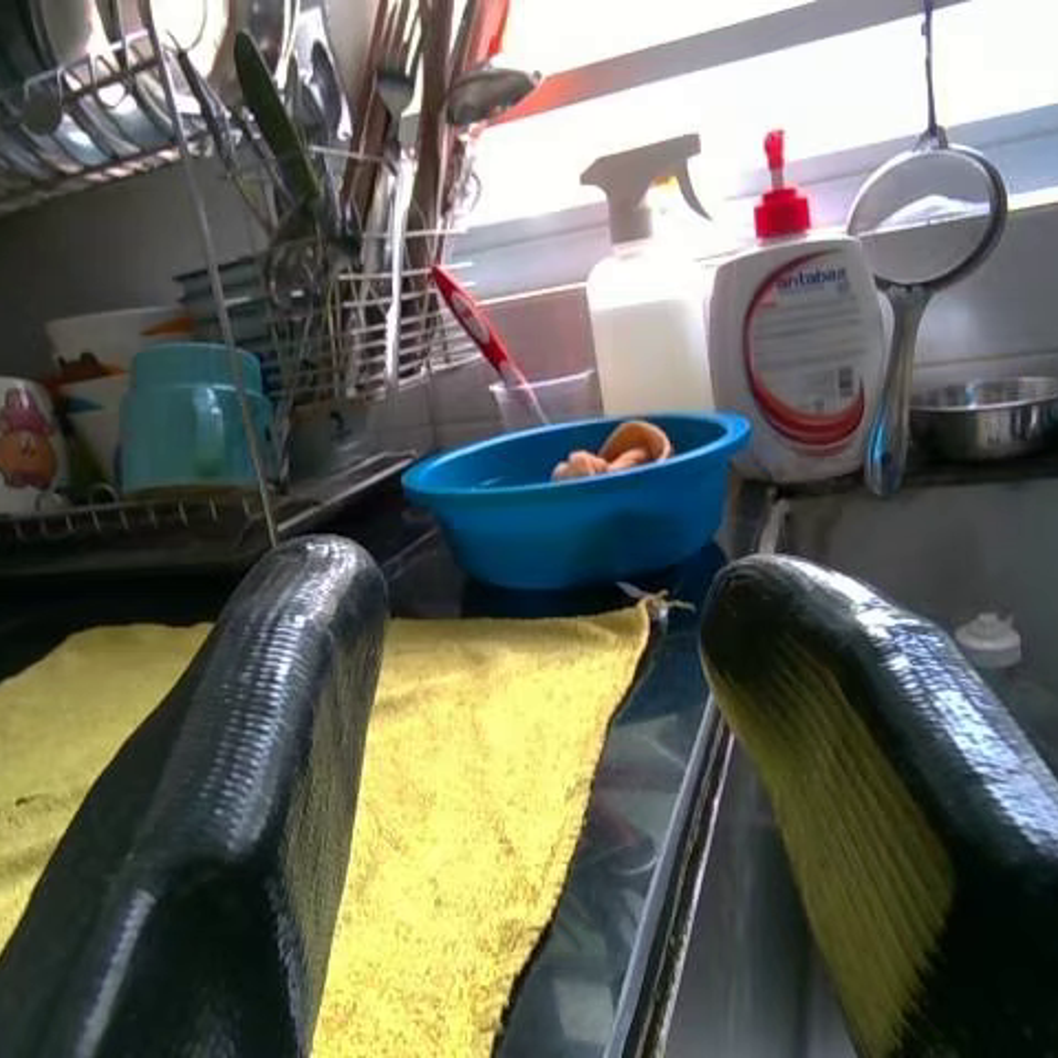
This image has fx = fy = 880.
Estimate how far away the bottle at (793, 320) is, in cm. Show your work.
Physical span ≈ 19.1 cm
Opposite edges: (775, 131), (809, 479)
Apparent span = √((809 - 775)² + (479 - 131)²) = 350 px
Depth = focal length · physical span / apparent span = 880 · 19.1 / 350 = 48.0 cm
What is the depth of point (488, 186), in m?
0.611
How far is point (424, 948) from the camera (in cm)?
18.5
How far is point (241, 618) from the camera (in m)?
0.077
